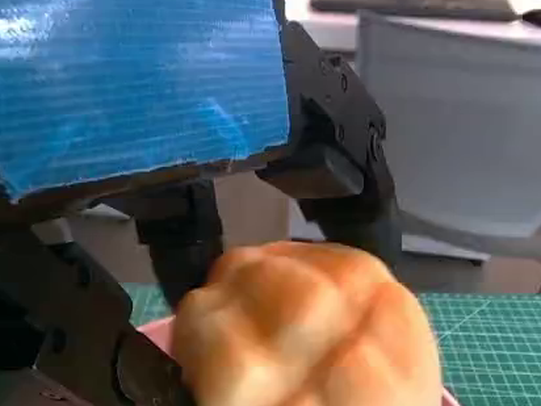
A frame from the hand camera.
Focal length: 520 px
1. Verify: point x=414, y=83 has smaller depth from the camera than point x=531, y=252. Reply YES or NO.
YES.
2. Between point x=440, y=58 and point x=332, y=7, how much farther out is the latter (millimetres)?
My estimate is 238 mm.
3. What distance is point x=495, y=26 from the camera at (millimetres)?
Around 1019 mm.
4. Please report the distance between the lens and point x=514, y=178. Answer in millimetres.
910 mm from the camera.
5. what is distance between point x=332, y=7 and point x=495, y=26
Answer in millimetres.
About 323 mm, straight-line.
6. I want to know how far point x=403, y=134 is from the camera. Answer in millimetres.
The depth is 920 mm.
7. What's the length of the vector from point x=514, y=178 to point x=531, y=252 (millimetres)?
It comes to 203 mm.
